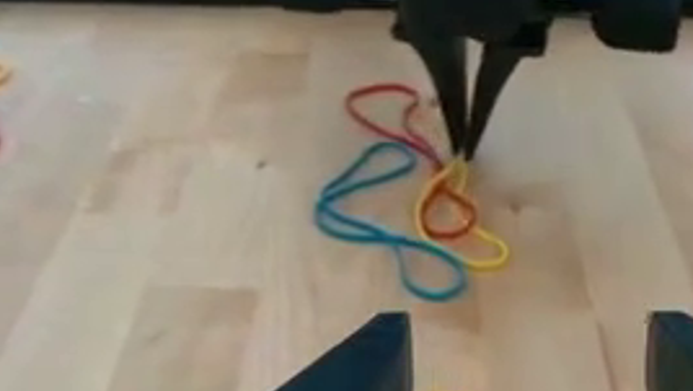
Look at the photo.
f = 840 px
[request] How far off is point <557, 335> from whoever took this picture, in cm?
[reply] 33.2
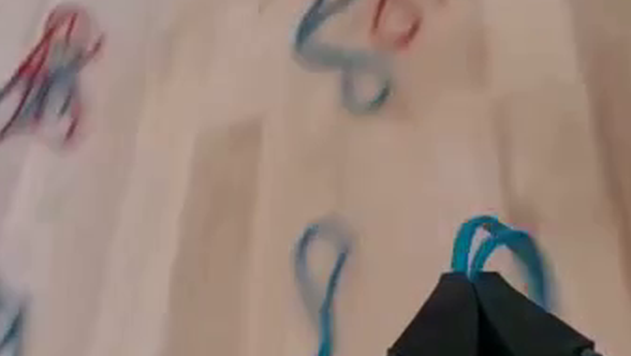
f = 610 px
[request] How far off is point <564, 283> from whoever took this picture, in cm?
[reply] 25.3
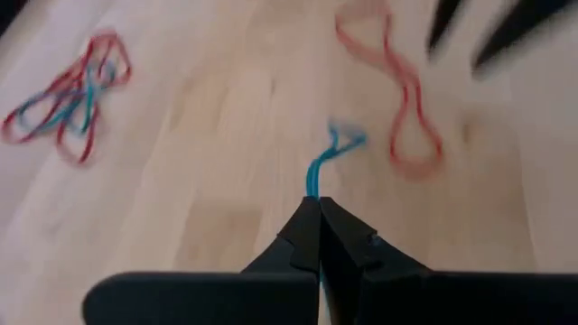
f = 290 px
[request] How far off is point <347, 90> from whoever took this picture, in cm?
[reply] 19.7
